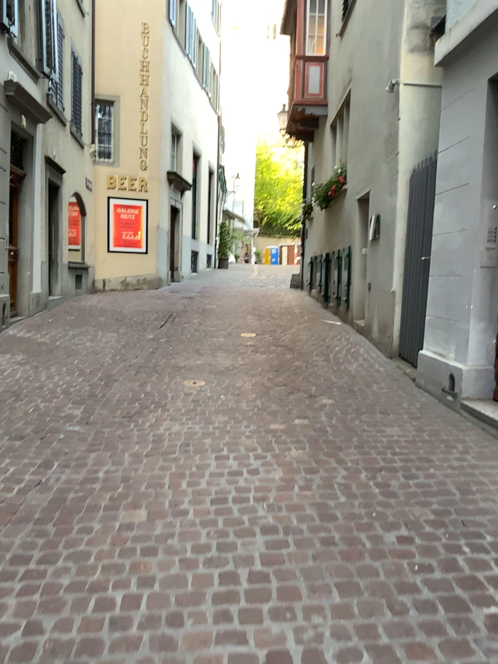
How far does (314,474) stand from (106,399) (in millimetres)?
2079

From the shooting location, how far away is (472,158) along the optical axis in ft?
13.8

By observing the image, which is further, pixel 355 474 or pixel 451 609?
pixel 355 474

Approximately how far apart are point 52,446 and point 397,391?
285 cm

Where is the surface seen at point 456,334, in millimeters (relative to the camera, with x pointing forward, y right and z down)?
(4332, 1643, 78)

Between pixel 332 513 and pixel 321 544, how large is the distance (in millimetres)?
284

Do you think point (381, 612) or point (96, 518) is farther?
point (96, 518)

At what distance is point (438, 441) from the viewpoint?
3539mm

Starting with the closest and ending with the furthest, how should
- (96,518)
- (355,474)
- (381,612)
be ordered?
(381,612) → (96,518) → (355,474)

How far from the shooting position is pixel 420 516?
2.56 metres

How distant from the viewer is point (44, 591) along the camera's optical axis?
205 centimetres

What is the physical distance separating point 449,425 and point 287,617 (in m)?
2.37

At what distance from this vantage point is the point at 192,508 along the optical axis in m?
2.66

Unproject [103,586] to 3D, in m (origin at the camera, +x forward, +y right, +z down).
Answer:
(2.07, -0.54, 0.98)

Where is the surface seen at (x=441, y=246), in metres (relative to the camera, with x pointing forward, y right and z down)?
(4.63, 1.63, -0.66)

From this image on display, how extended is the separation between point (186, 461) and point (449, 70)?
3.73 m

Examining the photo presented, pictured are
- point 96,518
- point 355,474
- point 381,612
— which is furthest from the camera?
point 355,474

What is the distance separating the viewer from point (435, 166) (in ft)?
15.5

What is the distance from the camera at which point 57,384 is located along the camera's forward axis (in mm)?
4801

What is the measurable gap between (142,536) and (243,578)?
542 millimetres

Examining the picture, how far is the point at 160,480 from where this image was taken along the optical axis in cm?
298

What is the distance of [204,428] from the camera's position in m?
3.82
